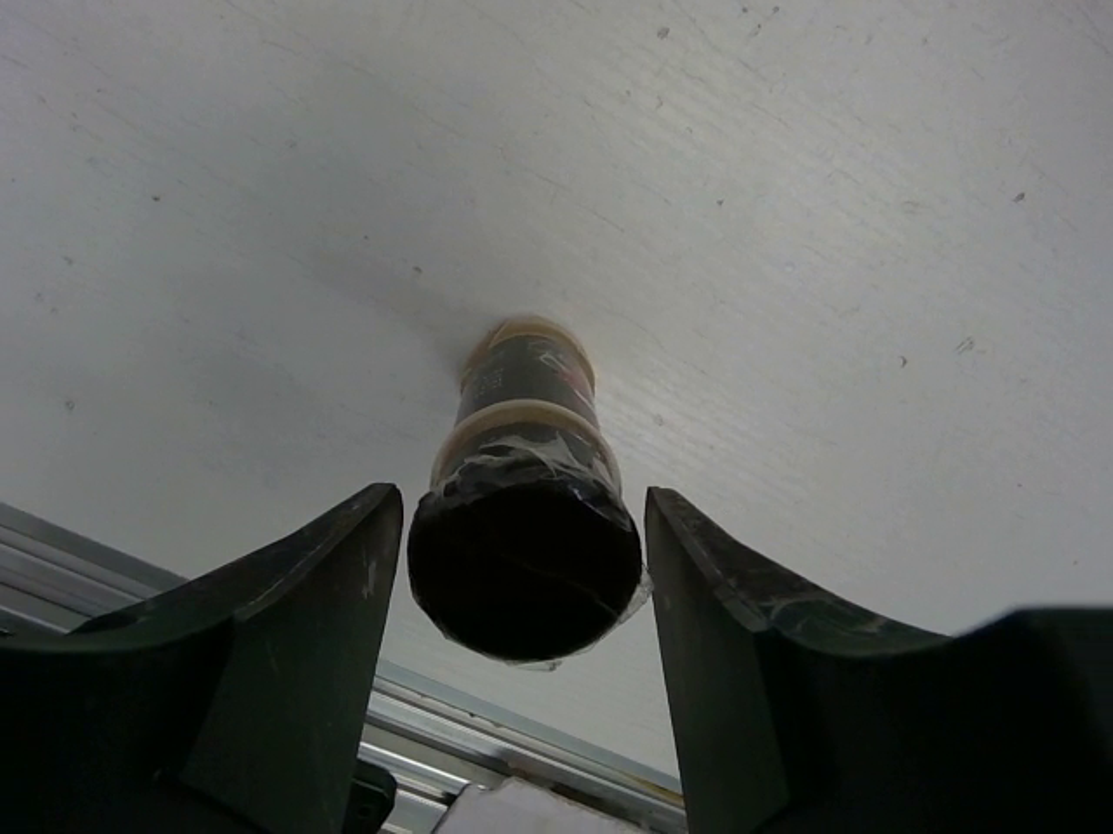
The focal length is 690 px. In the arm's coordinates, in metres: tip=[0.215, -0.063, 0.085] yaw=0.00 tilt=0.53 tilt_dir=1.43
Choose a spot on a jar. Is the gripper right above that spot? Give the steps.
Jar: at (531, 372)
Spot straight below the gripper: (518, 500)
Gap right in the picture: about 0.005 m
Gap up in the picture: about 0.021 m
Picture right, in the arm's axes = (cos(yaw), sin(yaw)) = (cos(0.00), sin(0.00)) = (1.000, 0.000)
Picture up, in the arm's axes = (-sin(yaw), cos(yaw)) = (0.000, 1.000)
Move = gap right * picture right + gap up * picture up = 0.005 * (1.000, 0.000) + 0.021 * (0.000, 1.000) = (0.005, 0.021) m
Target = tip + move = (0.215, -0.063) + (0.005, 0.021) = (0.220, -0.042) m
Distance to move = sqrt(0.005^2 + 0.021^2) = 0.022 m
Lined up (within 0.02 m)? 0.022 >= 0.02, so no
